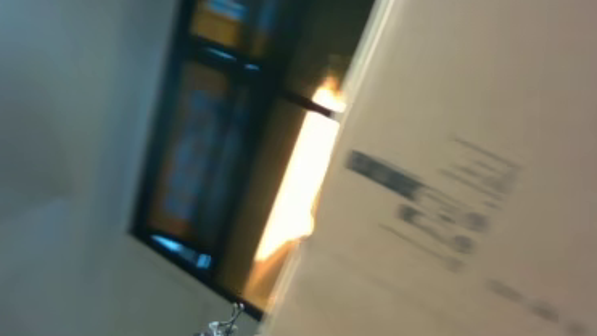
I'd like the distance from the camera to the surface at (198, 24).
10.3 feet
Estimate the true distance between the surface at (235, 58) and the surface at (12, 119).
4.3 feet
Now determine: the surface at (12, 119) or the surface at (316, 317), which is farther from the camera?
the surface at (12, 119)
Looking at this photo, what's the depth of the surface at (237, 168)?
10.9 feet
